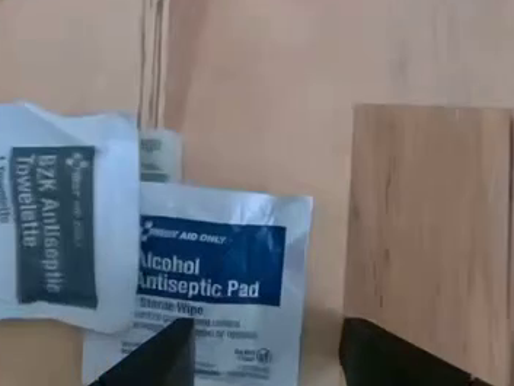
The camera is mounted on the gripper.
(1) If the gripper moved sideways into the towelette packet at 26,219, which side of the gripper, right or left, would lead into the contact, as the camera sees it?
Solution: left
(2) To place a cup beside the alcohol pad packet at 222,284 on the side away from the towelette packet at 26,219, should it go right or left of the alcohol pad packet at 222,284 in the image?
Solution: right
